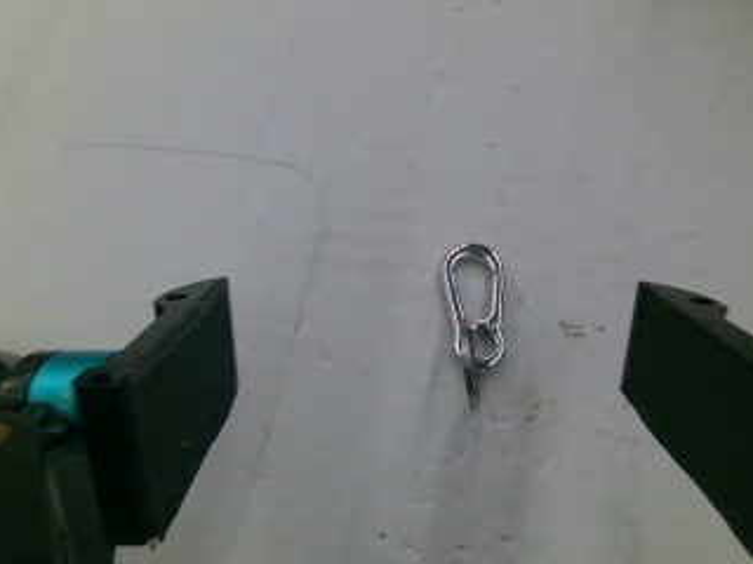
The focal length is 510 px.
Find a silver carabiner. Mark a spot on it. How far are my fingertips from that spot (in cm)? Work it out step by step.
Where the fingertips would meet: at (422, 315), depth ≈ 11.4 cm
Silver carabiner: at (467, 252), depth ≈ 19.7 cm
Ahead = object depth - fingertip depth = 19.7 - 11.4 = 8.3 cm
Right of the fingertips ≈ 2.4 cm
Down from the fingertips ≈ -1.9 cm
Distance = √(ahead² + right² + down²) = √(8.3² + 2.4² + (-1.9)²) = 8.8 cm
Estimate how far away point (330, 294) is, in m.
0.197
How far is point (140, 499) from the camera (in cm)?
6.8
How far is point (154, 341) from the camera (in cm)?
7.7
